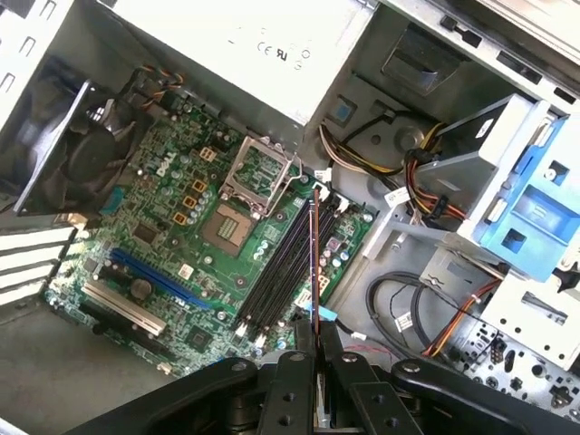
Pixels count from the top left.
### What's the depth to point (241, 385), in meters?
0.101 m.

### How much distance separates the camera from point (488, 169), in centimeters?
21.2 cm.

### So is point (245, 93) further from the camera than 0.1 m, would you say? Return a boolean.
True

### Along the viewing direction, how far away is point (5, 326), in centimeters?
30.6 cm.

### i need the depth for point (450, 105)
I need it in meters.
0.283 m.

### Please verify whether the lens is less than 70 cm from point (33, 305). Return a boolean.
True

